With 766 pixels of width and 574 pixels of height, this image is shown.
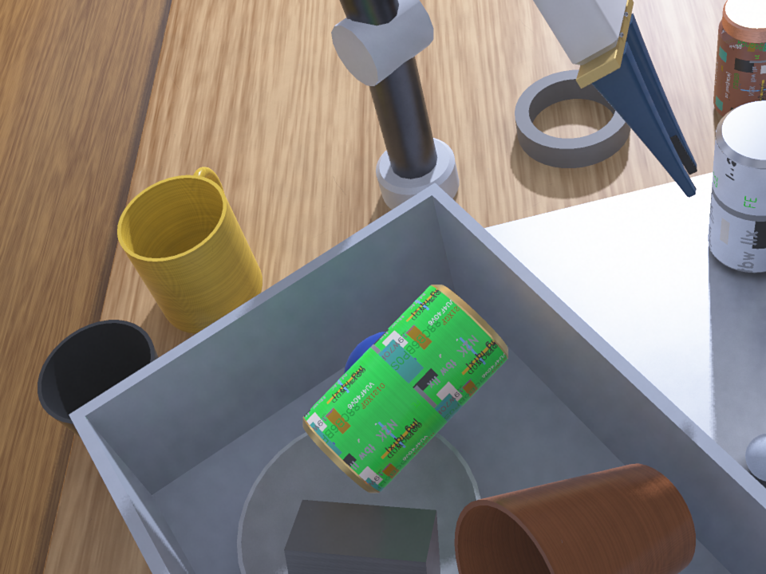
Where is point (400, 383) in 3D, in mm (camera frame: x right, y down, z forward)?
(10, 56, 590)

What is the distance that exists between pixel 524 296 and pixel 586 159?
241 millimetres

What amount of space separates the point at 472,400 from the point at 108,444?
0.263 meters

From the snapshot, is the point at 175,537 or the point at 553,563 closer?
the point at 553,563

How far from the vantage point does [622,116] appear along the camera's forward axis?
540mm

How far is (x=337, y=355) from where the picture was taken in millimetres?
776

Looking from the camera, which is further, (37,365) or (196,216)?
(37,365)

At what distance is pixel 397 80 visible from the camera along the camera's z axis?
0.775 metres

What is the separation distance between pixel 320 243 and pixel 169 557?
1.114ft

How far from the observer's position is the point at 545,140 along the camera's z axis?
87.1cm

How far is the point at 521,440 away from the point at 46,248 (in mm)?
570

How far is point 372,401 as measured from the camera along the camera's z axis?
59.0 cm

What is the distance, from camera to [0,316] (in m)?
0.938

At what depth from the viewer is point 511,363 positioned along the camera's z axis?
2.496 ft

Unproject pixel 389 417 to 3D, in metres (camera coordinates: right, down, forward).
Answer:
(0.004, 0.076, 0.588)

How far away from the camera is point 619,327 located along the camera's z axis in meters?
0.765

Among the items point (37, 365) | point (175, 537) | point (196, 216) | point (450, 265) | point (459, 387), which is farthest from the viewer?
point (37, 365)
